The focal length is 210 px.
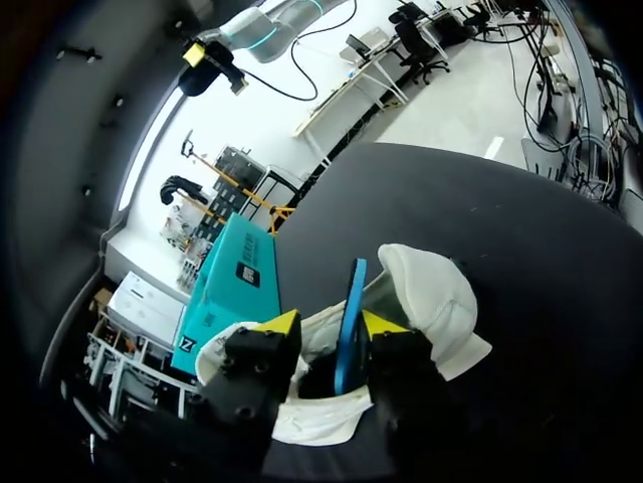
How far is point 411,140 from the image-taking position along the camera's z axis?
180.5 centimetres

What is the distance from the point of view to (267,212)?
3051mm

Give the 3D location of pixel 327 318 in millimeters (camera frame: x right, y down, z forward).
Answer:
(1, 60, 149)

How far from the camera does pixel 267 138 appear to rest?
2.67 meters

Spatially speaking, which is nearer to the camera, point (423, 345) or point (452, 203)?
point (423, 345)

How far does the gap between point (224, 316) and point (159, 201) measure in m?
3.33

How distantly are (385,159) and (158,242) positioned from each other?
3723mm

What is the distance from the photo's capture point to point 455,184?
23.0 cm

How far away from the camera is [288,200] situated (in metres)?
3.20

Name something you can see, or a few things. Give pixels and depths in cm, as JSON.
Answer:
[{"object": "thin blue insole", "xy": [349, 326], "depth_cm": 10.3}]

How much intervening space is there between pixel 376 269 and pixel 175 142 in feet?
10.87

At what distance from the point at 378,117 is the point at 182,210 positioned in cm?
328.5

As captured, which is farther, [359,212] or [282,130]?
[282,130]

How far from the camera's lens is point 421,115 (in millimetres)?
1886

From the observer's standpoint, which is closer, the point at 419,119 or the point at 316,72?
the point at 419,119

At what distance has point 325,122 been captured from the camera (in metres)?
2.79

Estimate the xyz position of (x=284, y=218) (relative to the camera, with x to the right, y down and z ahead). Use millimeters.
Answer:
(-538, -237, 2729)

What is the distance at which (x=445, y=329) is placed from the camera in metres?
0.09
